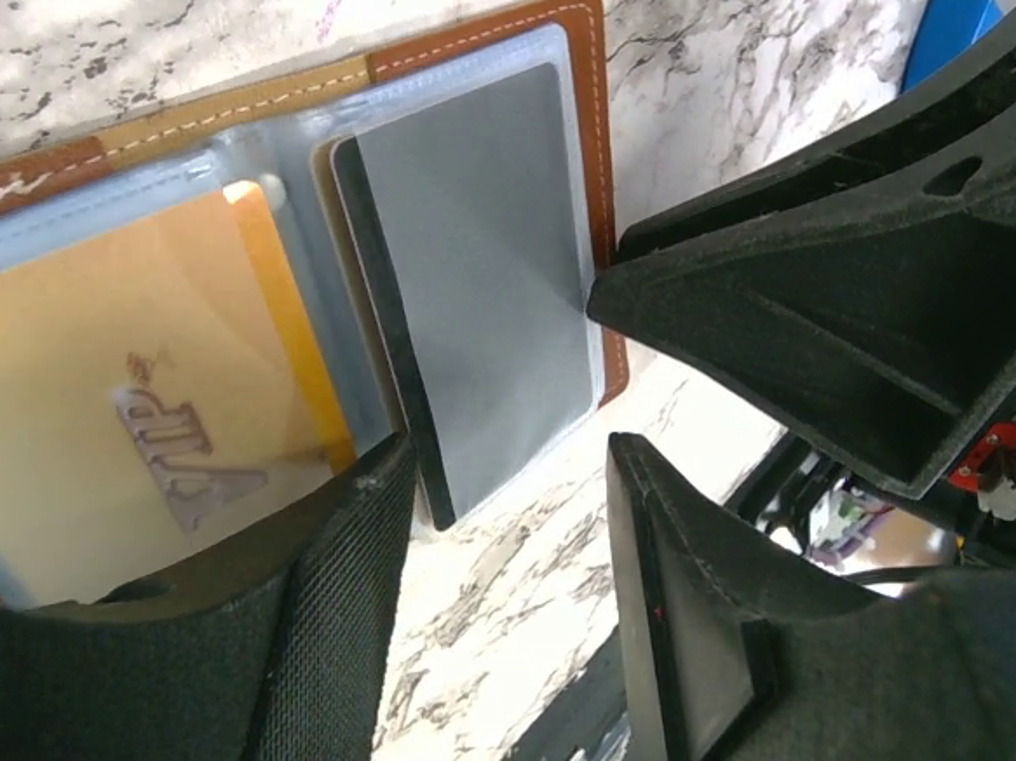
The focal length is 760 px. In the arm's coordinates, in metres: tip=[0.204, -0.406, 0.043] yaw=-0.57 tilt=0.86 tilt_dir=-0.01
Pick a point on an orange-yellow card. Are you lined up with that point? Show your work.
Orange-yellow card: pixel (101, 383)
Spot straight below the gripper: (450, 412)
Gap right in the picture ~ -0.062 m
Gap up in the picture ~ 0.030 m
Picture right, in the arm's axes = (cos(yaw), sin(yaw)) = (cos(-0.57), sin(-0.57)) = (0.842, -0.540)
Picture up, in the arm's axes = (-sin(yaw), cos(yaw)) = (0.540, 0.842)
Move = gap right * picture right + gap up * picture up = -0.062 * (0.842, -0.540) + 0.030 * (0.540, 0.842) = (-0.036, 0.059) m
Target = tip + move = (0.204, -0.406) + (-0.036, 0.059) = (0.168, -0.347) m
Length of the move = sqrt((-0.036)**2 + 0.059**2) = 0.069 m
Lined up (within 0.02 m)? 0.069 >= 0.02, so no
